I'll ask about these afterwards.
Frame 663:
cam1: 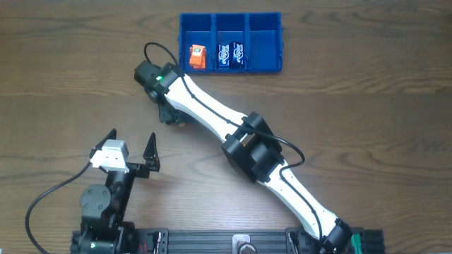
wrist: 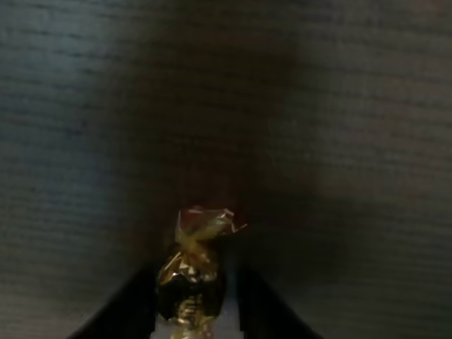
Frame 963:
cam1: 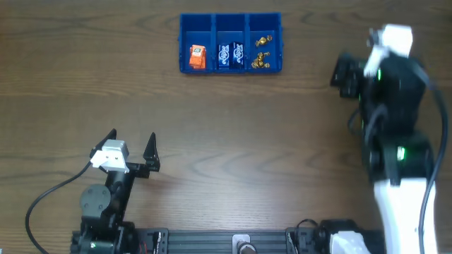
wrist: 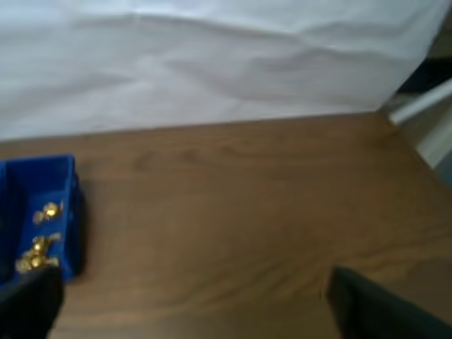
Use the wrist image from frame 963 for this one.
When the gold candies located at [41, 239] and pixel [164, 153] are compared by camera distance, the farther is pixel [164, 153].
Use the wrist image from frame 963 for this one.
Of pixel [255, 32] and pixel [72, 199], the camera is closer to pixel [72, 199].
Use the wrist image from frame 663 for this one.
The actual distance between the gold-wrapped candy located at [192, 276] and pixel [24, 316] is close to 6.4 cm.
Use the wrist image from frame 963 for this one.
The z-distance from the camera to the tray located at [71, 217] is 38.0 cm.
